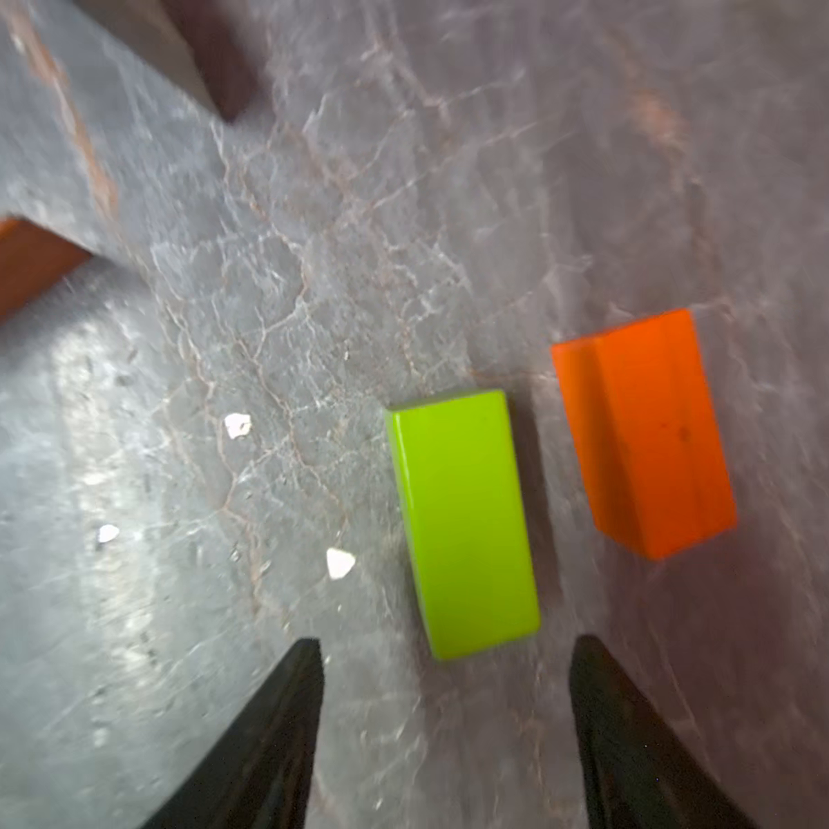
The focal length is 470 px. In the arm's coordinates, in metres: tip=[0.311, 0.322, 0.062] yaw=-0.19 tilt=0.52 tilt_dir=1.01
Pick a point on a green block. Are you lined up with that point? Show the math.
Green block: at (464, 525)
Where the gripper would land: (426, 622)
Error right in the image: about 0.010 m
Error up in the image: about 0.023 m
Image right, in the arm's axes = (cos(yaw), sin(yaw)) = (cos(-0.19), sin(-0.19)) = (0.982, -0.189)
Image up, in the arm's axes = (-sin(yaw), cos(yaw)) = (0.189, 0.982)
Move = error right * image right + error up * image up = 0.010 * (0.982, -0.189) + 0.023 * (0.189, 0.982) = (0.014, 0.021) m
New position = tip + move = (0.311, 0.322) + (0.014, 0.021) = (0.325, 0.343) m
Length of the move = sqrt(0.014^2 + 0.021^2) = 0.025 m
Lined up (within 0.02 m)? 0.025 >= 0.02, so no
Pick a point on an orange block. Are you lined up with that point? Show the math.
Orange block: at (647, 432)
Where the gripper would land: (426, 622)
Error right in the image: about 0.060 m
Error up in the image: about 0.045 m
Image right, in the arm's axes = (cos(yaw), sin(yaw)) = (cos(-0.19), sin(-0.19)) = (0.982, -0.189)
Image up, in the arm's axes = (-sin(yaw), cos(yaw)) = (0.189, 0.982)
Move = error right * image right + error up * image up = 0.060 * (0.982, -0.189) + 0.045 * (0.189, 0.982) = (0.067, 0.033) m
New position = tip + move = (0.311, 0.322) + (0.067, 0.033) = (0.378, 0.355) m
Length of the move = sqrt(0.067^2 + 0.033^2) = 0.075 m
Lined up (within 0.02 m)? 0.075 >= 0.02, so no
